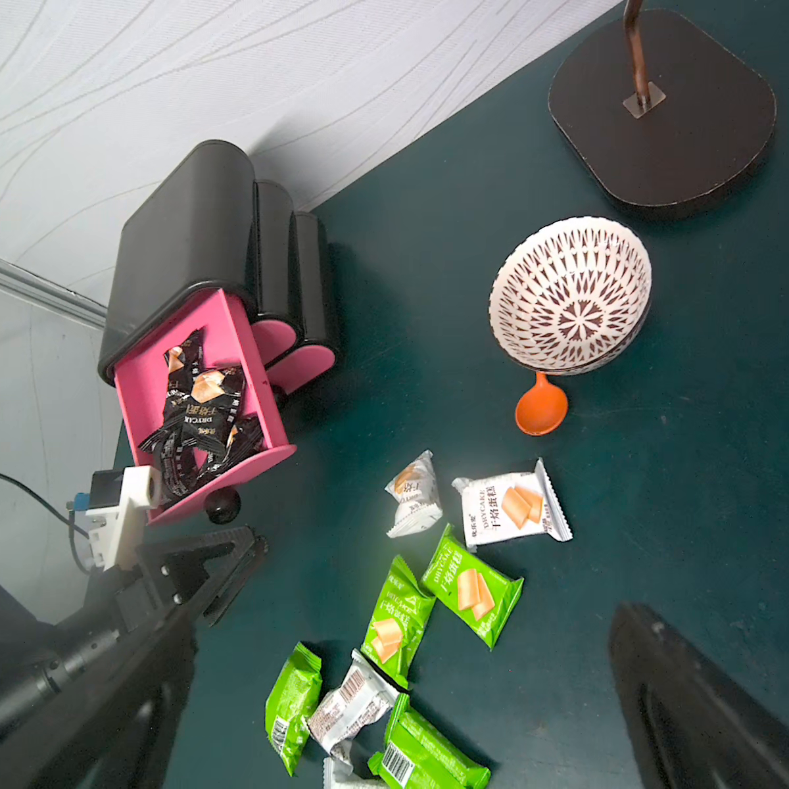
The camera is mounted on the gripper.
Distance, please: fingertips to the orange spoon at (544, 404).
Estimated at 11.6 in.

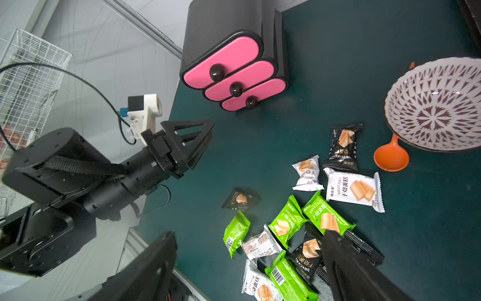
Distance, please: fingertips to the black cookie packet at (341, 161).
Estimated at 10.5 in.

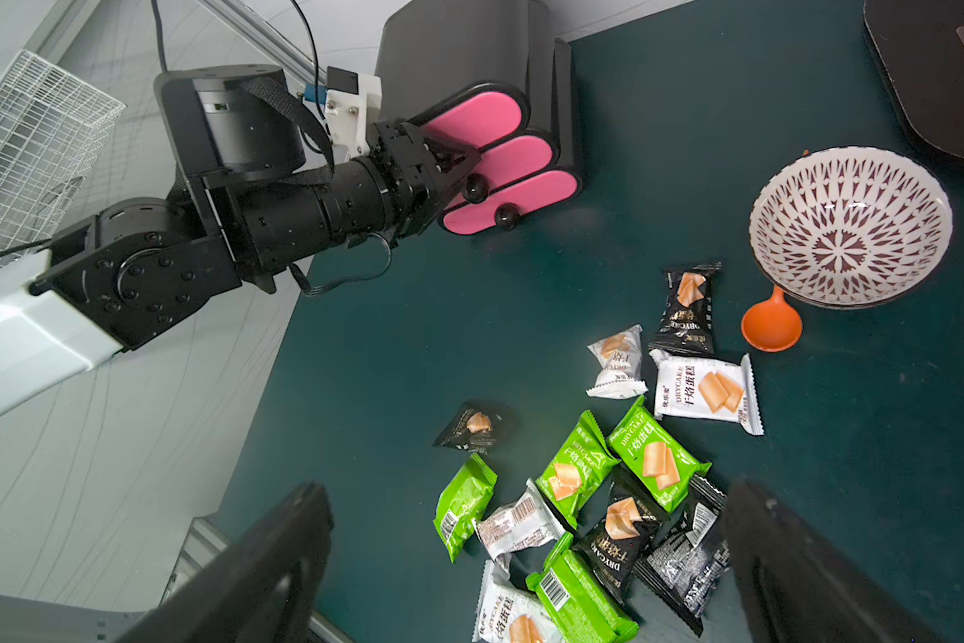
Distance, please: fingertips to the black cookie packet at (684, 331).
Estimated at 12.5 in.

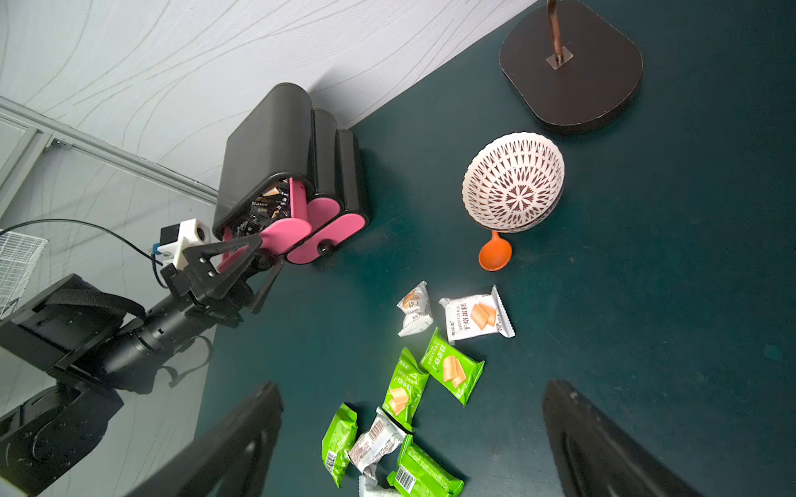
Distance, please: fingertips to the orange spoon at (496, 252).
Estimated at 11.4 in.

